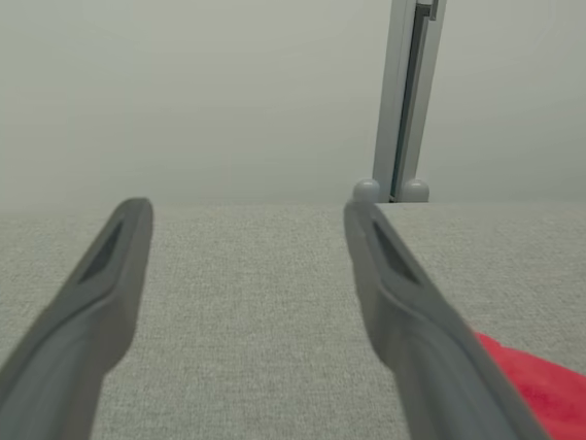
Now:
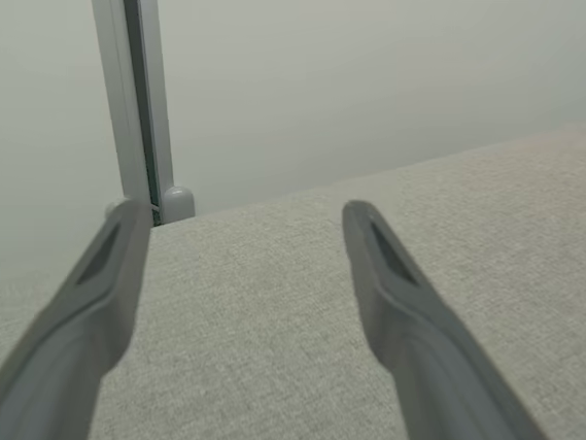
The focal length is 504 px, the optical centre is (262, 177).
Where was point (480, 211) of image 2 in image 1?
out of view
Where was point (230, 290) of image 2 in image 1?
[498, 250]
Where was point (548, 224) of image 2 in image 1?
out of view
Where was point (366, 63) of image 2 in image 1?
out of view
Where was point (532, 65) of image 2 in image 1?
out of view
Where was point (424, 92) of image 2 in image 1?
out of view
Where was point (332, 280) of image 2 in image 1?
[582, 263]
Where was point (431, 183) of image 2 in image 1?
out of view
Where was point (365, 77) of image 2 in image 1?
out of view
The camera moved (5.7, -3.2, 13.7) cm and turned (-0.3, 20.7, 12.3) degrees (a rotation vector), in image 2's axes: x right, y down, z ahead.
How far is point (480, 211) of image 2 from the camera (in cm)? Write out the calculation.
In image 1: out of view, so can't triangulate
Depth ≈ 32.3 cm
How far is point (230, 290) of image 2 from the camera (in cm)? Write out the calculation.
In image 1: (498, 250)
Lens distortion: small
With the camera's turn undone = (498, 250) rotated by (0.3, -20.7, -12.3) degrees = (310, 212)
Disparity in x = 310 − 230 = 80 px
Pixels from centre = 310 − 262 = 48 px
Depth = (focal length × move right − pixels from centre × move ahead) ÷ disparity = (504 × 5.7 − 48 × 13.7) ÷ 80 = (2872.8 − 657.6) ÷ 80 = 2215.2 ÷ 80 = 27.7 cm
